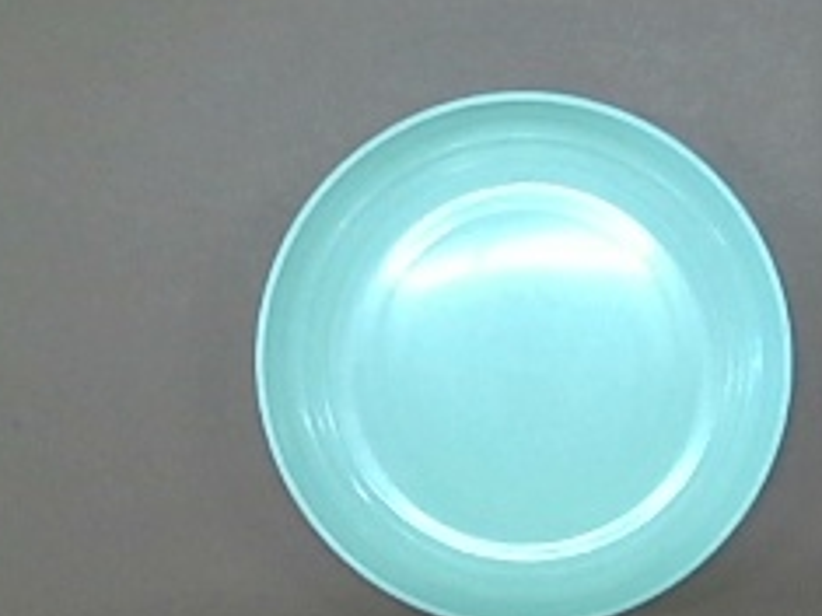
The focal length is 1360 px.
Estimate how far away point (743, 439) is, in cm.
51.4
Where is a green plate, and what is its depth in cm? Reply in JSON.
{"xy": [526, 358], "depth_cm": 52.1}
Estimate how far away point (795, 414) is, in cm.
52.9
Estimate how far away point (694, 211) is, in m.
0.503
